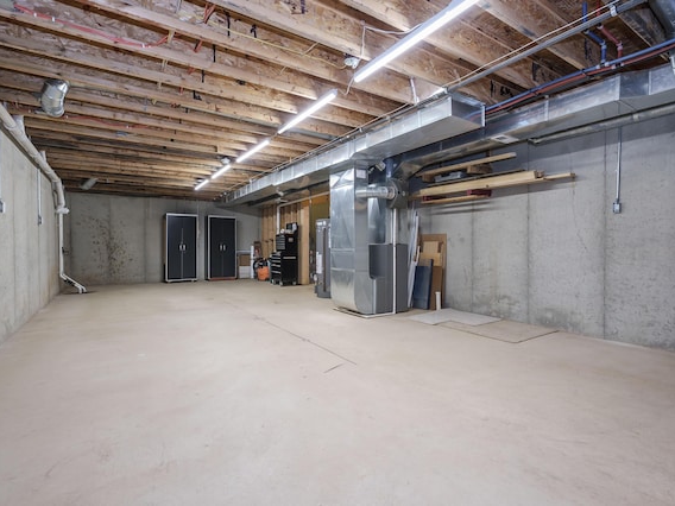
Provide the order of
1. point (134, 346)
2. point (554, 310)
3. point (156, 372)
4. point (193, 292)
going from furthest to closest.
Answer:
point (193, 292) > point (554, 310) > point (134, 346) > point (156, 372)

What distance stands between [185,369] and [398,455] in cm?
198

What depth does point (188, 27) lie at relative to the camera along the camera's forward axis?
2537 millimetres

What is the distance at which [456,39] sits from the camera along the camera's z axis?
2.81 m

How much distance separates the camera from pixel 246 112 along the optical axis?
13.7ft

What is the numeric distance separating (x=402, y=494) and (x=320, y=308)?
178 inches

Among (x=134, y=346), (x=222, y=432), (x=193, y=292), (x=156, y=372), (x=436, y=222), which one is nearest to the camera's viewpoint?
(x=222, y=432)

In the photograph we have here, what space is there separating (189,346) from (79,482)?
7.07 feet

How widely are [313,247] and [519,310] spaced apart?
19.4 feet

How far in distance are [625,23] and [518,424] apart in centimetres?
298

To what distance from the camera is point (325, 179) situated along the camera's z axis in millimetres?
6922

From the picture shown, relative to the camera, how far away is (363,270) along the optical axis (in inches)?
208

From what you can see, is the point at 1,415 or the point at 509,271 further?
the point at 509,271

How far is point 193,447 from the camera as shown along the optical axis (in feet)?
6.05

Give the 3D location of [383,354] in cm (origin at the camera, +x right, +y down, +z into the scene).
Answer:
(43, 96, 339)

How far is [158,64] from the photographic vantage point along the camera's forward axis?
3.25 metres

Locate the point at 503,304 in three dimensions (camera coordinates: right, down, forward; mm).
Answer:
(2270, 707, 4894)

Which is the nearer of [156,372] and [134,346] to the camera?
[156,372]

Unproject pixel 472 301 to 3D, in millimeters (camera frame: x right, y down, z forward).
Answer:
(1998, 712, 5293)

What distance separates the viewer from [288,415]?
218 centimetres

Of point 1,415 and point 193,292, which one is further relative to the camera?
point 193,292

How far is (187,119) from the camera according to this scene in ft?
14.3

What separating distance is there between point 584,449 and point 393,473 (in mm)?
1016
